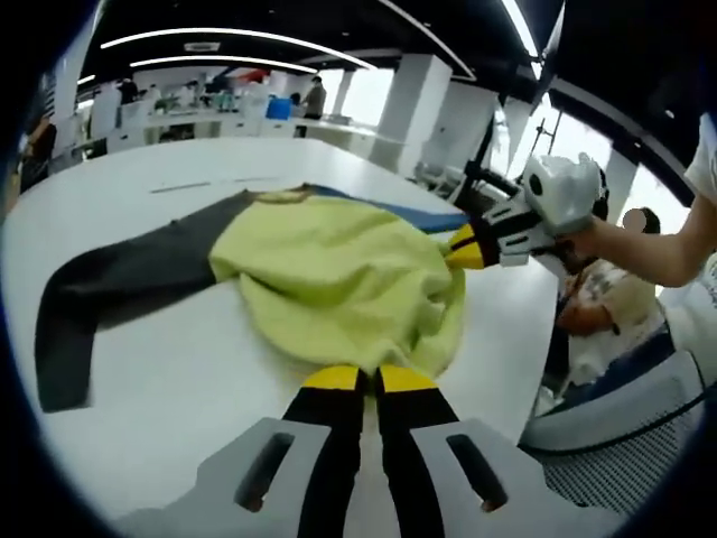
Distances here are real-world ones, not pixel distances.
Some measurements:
The segment joining pixel 211,202 and pixel 487,414 has a length of 43.8 cm.
The segment joining pixel 244,118 and pixel 223,178 has a length of 202.1 cm.
The segment joining pixel 514,201 and pixel 250,355 has a length of 29.5 cm.
The depth of pixel 223,178 is 38.9 cm.
From where the picture was taken, pixel 487,414 is about 14.9 cm away.
